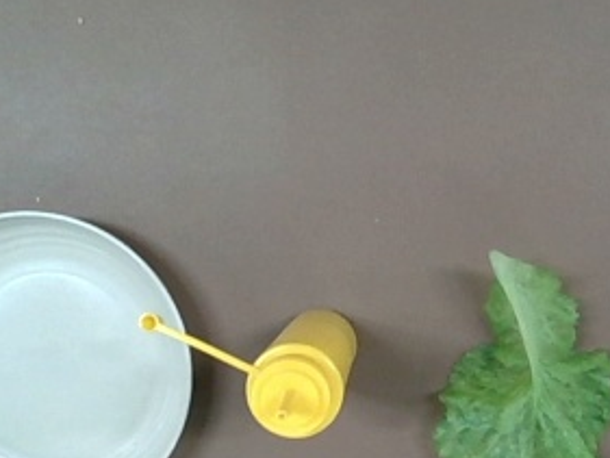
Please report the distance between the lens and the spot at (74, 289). About 56.5 cm.
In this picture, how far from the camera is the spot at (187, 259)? 55.9 cm, roughly.
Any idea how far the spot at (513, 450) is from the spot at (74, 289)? I get 30.1 cm.
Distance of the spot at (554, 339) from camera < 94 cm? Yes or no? Yes
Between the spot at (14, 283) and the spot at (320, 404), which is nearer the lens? Should be the spot at (320, 404).
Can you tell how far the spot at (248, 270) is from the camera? Roughly 55.3 cm.
